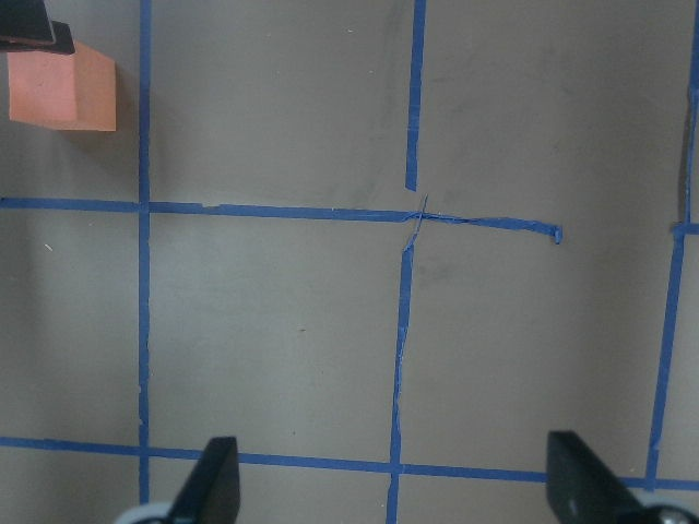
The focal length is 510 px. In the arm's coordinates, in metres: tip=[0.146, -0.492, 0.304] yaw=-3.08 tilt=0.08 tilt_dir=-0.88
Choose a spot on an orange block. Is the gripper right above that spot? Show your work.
Orange block: pixel (59, 92)
Spot straight below the gripper: (383, 311)
Error right in the picture ≈ -0.254 m
Error up in the picture ≈ 0.189 m
Picture right, in the arm's axes = (cos(yaw), sin(yaw)) = (cos(-3.08), sin(-3.08)) = (-0.998, -0.062)
Picture up, in the arm's axes = (-sin(yaw), cos(yaw)) = (0.062, -0.998)
Move = error right × picture right + error up × picture up = -0.254 × (-0.998, -0.062) + 0.189 × (0.062, -0.998) = (0.265, -0.173) m
Target = tip + move = (0.146, -0.492) + (0.265, -0.173) = (0.411, -0.665) m
Distance to move = √(0.265² + (-0.173)²) = 0.316 m
Lined up (within 0.02 m)? 0.316 ≥ 0.02, so no
